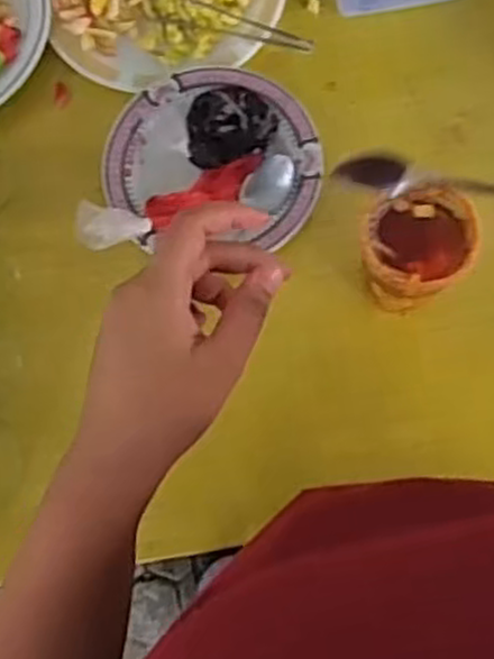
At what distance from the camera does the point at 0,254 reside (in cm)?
70.3

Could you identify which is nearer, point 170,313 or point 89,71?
point 170,313

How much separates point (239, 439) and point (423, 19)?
0.41 m

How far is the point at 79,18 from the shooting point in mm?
727

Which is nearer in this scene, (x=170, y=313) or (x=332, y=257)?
(x=170, y=313)

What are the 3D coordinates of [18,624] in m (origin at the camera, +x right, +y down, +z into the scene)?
(-0.100, 0.129, 0.384)

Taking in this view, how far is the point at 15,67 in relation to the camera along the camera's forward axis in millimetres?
725

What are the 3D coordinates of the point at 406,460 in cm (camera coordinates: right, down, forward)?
(12.6, 10.1, 66.1)

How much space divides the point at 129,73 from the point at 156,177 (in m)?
0.10

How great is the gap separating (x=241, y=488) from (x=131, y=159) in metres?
0.28

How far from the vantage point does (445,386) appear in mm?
662

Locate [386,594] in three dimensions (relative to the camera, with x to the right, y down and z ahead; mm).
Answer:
(47, 88, 287)

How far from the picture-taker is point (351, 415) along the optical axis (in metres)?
0.67

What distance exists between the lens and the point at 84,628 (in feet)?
1.29

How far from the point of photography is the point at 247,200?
0.68 m

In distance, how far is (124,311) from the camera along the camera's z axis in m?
0.39

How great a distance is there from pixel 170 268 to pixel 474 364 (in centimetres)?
34.6

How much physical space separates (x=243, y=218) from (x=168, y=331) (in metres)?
0.07

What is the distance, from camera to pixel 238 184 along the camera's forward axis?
0.69 metres

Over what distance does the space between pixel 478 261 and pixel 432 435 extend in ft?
0.47
